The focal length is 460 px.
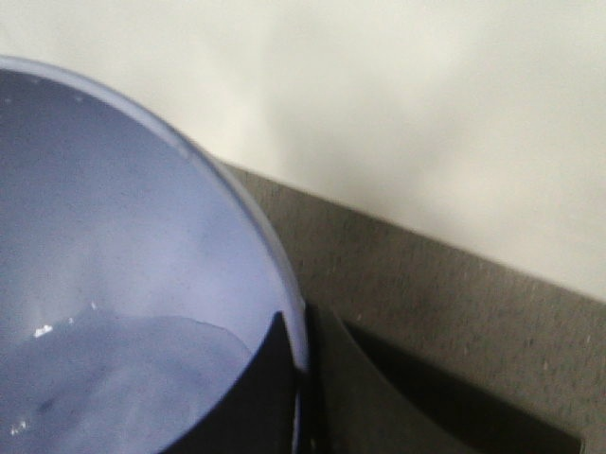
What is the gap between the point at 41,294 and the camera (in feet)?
0.509

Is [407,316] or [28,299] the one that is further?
[407,316]

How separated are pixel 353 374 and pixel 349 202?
14.26 inches

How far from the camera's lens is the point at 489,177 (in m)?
0.344

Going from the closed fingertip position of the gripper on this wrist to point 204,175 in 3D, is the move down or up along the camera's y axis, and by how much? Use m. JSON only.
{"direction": "up", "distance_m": 0.044}

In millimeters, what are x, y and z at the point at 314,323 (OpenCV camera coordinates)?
(2, 24, 104)

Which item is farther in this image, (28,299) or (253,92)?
(253,92)

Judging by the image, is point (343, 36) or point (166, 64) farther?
point (166, 64)

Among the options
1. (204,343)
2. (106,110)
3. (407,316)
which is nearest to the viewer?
(106,110)

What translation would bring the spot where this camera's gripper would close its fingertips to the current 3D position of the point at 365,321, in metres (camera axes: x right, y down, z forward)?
(0.045, 0.048, 0.238)

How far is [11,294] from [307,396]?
0.372 ft

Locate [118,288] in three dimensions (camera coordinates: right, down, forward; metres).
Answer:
(-0.063, 0.024, 0.156)

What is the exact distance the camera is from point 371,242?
40.6 centimetres

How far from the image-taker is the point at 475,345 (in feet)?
1.093

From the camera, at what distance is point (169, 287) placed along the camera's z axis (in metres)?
0.153

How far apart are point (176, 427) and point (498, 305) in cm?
27.7

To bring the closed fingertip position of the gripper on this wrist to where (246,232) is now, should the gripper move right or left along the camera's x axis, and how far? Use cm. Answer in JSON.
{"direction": "left", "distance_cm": 1.9}

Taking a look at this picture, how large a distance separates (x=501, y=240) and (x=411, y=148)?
4.29 inches

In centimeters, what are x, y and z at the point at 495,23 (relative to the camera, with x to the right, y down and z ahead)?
(10.8, -11.1, 26.6)

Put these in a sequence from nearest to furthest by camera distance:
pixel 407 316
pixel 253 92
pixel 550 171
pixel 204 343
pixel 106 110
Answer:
pixel 106 110
pixel 204 343
pixel 550 171
pixel 407 316
pixel 253 92

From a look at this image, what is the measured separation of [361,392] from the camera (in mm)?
76

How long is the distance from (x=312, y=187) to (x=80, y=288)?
1.041 ft

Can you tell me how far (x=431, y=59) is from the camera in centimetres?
30.2

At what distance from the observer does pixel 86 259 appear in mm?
155

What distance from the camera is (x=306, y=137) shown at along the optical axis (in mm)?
424

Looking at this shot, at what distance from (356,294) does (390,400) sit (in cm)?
30.1

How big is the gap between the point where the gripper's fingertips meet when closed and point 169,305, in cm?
5.9
